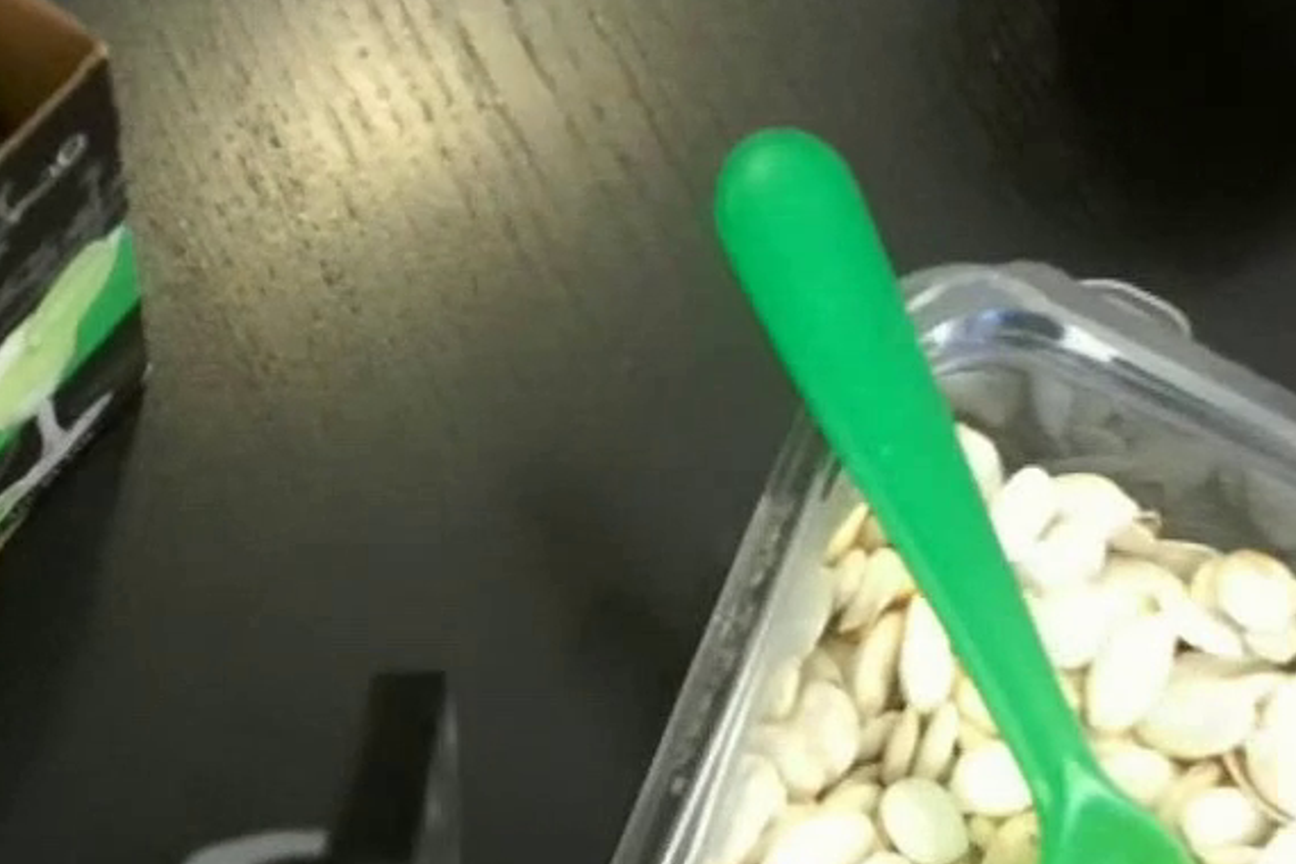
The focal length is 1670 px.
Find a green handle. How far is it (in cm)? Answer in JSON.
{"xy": [803, 255], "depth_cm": 22.1}
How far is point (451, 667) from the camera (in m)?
0.29
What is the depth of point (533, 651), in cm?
28.9
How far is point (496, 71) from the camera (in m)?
0.31
